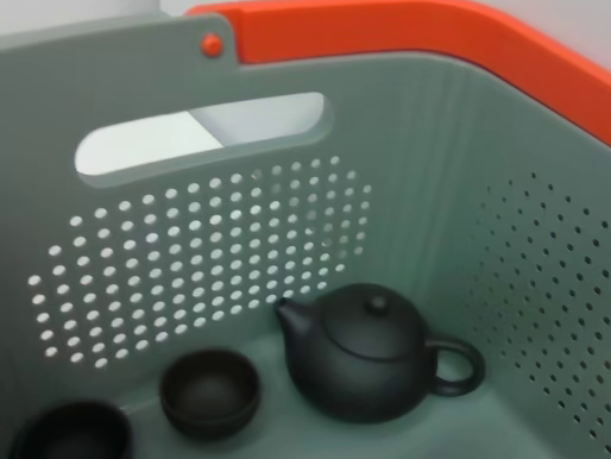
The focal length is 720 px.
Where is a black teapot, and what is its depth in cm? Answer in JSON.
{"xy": [363, 349], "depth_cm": 35.8}
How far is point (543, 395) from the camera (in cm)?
37.7
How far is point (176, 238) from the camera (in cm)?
33.2
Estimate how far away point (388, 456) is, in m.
0.368
